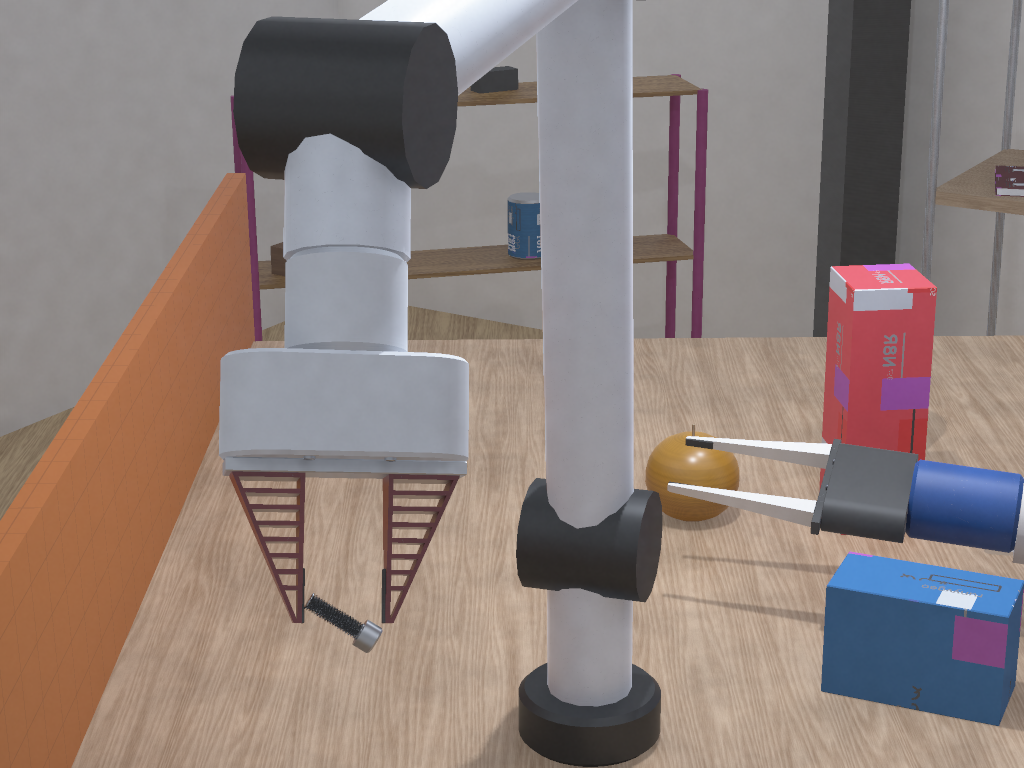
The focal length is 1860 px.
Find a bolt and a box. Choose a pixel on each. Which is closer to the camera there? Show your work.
Bolt: pixel (347, 624), depth ≈ 78.1 cm
Box: pixel (878, 357), depth ≈ 148.2 cm
Comparison: 78.1 < 148.2
Closer: bolt
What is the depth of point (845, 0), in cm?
409.5
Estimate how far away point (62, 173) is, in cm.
429.6
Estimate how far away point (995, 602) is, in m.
1.227
